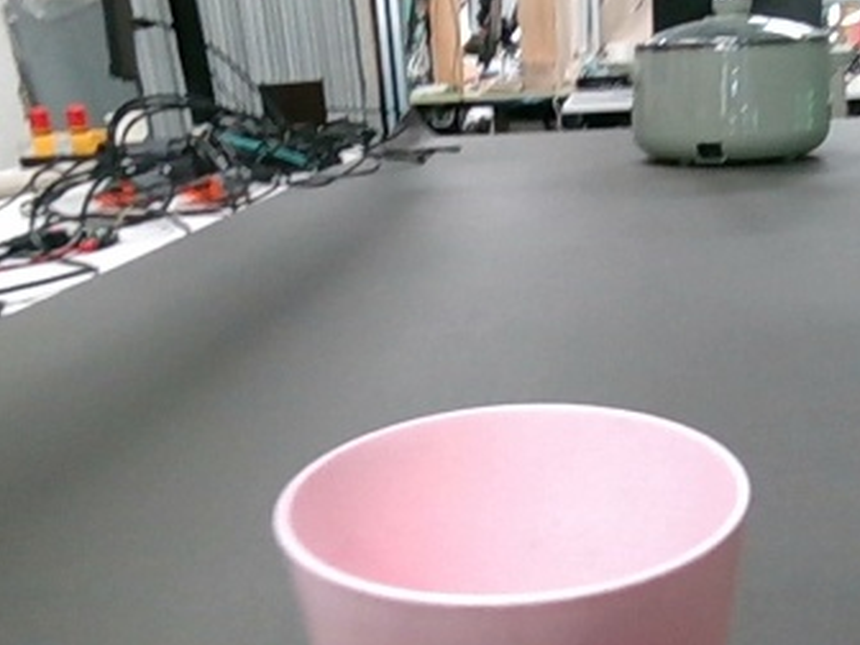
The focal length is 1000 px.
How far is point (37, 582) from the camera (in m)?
0.315
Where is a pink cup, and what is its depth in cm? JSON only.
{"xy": [513, 572], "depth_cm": 20.0}
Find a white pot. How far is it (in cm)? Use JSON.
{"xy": [735, 83], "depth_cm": 114.2}
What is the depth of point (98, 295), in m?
0.718
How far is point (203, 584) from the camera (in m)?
0.307
